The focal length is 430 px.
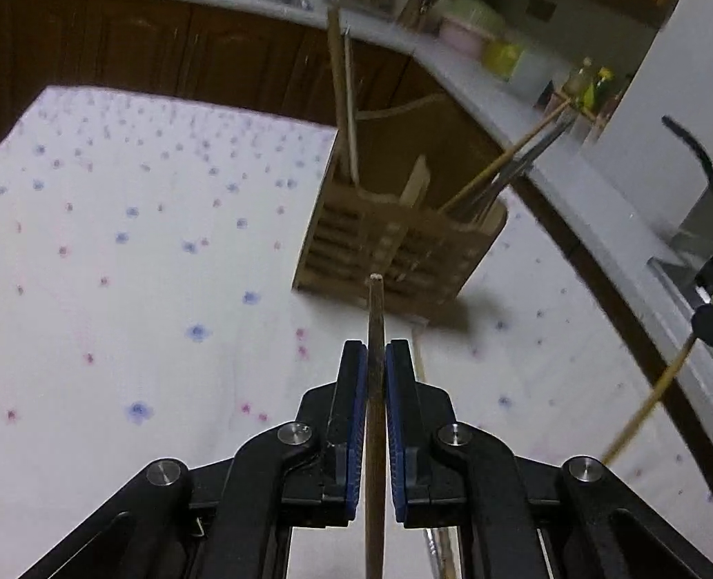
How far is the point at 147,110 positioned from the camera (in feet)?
1.62

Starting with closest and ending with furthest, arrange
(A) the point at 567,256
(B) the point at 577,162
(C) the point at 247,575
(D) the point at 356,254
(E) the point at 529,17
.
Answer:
(C) the point at 247,575 → (D) the point at 356,254 → (A) the point at 567,256 → (B) the point at 577,162 → (E) the point at 529,17

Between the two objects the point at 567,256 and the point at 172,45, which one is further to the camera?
the point at 172,45

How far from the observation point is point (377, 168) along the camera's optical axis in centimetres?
35.1

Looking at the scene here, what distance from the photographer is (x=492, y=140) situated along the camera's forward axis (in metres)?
0.84

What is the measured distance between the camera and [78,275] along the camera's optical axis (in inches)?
11.54

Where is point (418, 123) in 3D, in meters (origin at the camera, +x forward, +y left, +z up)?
(0.328, -0.051, 0.136)

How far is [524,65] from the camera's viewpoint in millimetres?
1064

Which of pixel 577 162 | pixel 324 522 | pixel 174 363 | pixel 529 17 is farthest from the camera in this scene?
pixel 529 17

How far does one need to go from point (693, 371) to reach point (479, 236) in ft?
1.24

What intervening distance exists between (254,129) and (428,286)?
0.35m

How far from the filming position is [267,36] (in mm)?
1092

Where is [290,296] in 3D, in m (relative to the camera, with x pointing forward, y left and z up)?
(0.367, 0.057, -0.006)

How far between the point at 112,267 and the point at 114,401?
123mm

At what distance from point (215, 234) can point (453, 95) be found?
830mm

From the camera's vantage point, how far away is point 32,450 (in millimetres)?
192

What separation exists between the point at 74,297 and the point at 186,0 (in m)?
1.10

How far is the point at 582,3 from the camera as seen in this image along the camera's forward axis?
3.757 feet

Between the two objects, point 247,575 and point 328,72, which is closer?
point 247,575

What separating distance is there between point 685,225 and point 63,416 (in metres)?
1.03

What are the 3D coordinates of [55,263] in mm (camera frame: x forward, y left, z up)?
(289, 250, 15)

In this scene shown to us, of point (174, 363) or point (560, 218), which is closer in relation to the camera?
point (174, 363)

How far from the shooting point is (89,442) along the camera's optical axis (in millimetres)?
216
